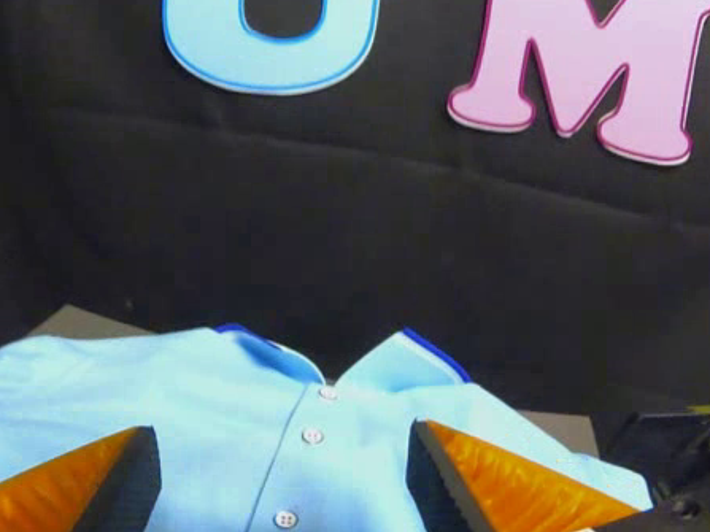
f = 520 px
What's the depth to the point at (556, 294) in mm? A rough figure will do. ~746 millimeters.
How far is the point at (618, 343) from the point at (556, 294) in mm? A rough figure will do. ~173 millimeters.
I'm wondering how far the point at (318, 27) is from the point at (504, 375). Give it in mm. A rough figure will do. ~664 millimeters.
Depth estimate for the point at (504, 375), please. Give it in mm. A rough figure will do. ~824 millimeters.
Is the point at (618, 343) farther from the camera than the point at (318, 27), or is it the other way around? The point at (618, 343).
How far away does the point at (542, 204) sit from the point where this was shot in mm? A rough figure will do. ~682 millimeters.
